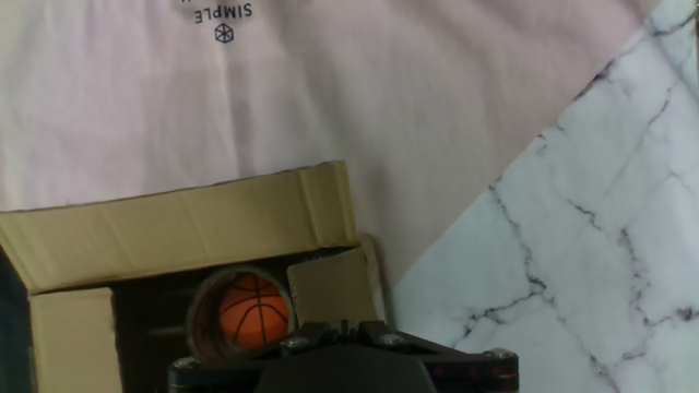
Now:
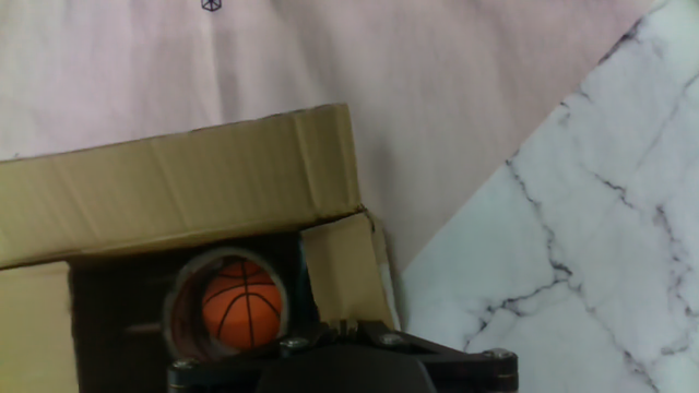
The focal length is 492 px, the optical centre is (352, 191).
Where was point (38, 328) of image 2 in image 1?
[86, 342]
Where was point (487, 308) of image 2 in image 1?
[471, 316]
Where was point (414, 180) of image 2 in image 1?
[407, 202]
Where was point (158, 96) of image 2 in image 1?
[176, 122]
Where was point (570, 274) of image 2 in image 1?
[544, 287]
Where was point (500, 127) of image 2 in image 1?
[485, 155]
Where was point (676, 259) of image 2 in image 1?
[637, 275]
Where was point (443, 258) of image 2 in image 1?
[432, 272]
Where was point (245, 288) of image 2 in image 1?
[258, 300]
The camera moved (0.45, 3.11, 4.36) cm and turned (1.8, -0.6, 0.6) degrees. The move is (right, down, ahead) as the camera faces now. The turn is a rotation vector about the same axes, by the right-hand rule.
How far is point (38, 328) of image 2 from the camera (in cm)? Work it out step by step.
Same point in image 1: (86, 342)
Lens distortion: small
Corrected for the turn = (86, 342) rotated by (-1.8, 0.6, -0.6) degrees = (92, 361)
Disparity in x = 92 − 38 = 54 px
Pixels from centre = 92 − 352 = -260 px
Depth = (focal length × move right − pixels from centre × move ahead) ÷ disparity = (492 × 0.45 − (-260) × 4.36) ÷ 54 = (221.4 − (-1133.6)) ÷ 54 = 1355 ÷ 54 = 25.1 cm
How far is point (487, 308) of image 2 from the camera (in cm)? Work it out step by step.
Same point in image 1: (471, 316)
Lens distortion: small
Corrected for the turn = (471, 316) rotated by (-1.8, 0.6, -0.6) degrees = (479, 332)
Disparity in y = 332 − 308 = 24 px
Pixels from centre = 332 − 191 = 141 px
Depth = (focal length × move down − pixels from centre × move ahead) ÷ disparity = (492 × 3.11 − 141 × 4.36) ÷ 24 = (1530.12 − 614.76) ÷ 24 = 915.36 ÷ 24 = 38.1 cm
